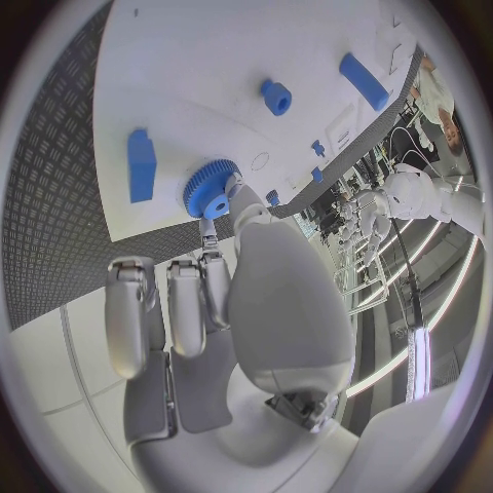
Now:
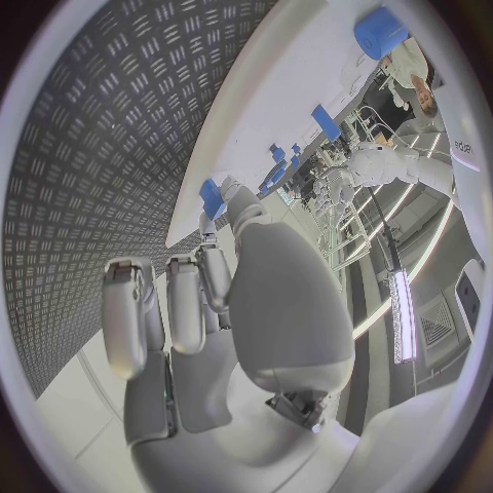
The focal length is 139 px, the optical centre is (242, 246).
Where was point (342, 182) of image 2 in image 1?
[376, 210]
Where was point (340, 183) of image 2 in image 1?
[373, 210]
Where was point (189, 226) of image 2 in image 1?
[132, 211]
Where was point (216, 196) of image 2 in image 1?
moved
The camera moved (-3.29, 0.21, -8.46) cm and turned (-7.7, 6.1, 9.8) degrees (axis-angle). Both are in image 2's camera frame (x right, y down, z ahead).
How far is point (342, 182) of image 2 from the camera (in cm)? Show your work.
Match in image 1: (376, 210)
Lens distortion: too large to triangulate
Depth ≈ 30.8 cm
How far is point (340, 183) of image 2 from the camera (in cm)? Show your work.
Match in image 1: (373, 210)
Lens distortion: too large to triangulate
Depth ≈ 31.2 cm
